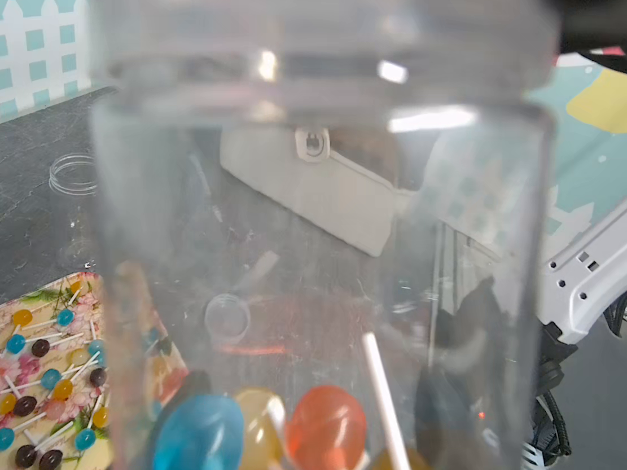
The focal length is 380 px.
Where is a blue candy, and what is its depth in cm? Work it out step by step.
Location: (199, 443)
Opposite edges: (156, 444), (241, 456)
Size in the image = sqrt((241 - 156)^2 + (456 - 444)^2) = 86 px
True size: about 1.6 cm
Distance from the camera = focal length * true size / size in the image = 380 * 1.6 / 86 = 7.1 cm
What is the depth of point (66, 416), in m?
0.33
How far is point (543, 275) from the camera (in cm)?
38.6
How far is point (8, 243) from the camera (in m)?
0.46
